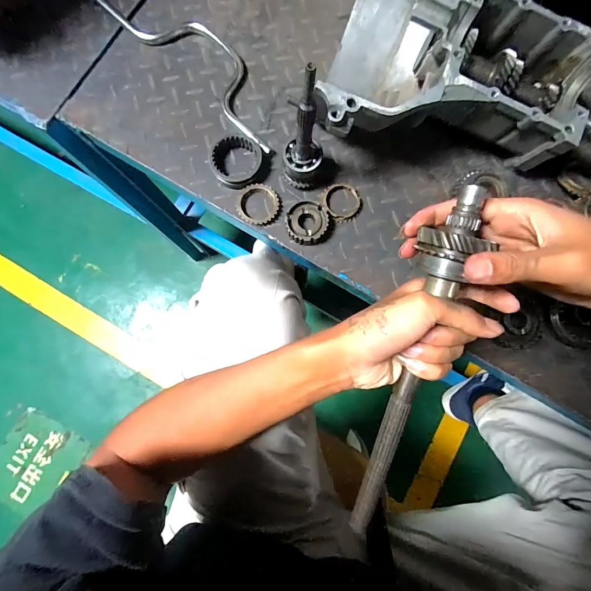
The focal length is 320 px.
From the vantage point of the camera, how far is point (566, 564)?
1.164ft

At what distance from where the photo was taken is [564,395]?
426 millimetres

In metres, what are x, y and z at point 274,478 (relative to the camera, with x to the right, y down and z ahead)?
(-0.028, 0.247, 0.432)

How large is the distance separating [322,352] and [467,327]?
10.9 cm

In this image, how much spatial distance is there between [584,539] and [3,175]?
1.617m

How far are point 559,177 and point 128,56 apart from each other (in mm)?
630

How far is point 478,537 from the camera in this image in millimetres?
423

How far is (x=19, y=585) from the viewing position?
0.191m

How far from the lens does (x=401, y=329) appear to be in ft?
0.755

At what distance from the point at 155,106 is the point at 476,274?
478mm

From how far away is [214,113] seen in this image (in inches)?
18.44

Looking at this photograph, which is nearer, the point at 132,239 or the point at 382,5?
the point at 382,5

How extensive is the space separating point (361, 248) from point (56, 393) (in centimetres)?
113.0

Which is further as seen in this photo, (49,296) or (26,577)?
(49,296)

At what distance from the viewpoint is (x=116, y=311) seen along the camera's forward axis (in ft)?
3.717

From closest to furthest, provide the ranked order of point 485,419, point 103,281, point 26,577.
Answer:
point 26,577
point 485,419
point 103,281

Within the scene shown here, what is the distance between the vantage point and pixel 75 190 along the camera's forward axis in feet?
3.455

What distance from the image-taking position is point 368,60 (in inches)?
18.56

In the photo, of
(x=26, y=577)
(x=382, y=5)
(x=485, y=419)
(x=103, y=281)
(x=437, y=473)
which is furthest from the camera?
(x=103, y=281)

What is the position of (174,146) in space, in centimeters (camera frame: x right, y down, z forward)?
(-16.8, -20.7, 45.7)

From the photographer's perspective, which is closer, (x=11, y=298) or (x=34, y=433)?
(x=34, y=433)

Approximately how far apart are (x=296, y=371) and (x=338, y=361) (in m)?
0.037

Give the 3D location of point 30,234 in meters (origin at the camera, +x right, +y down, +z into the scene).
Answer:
(-0.925, -0.211, 1.143)
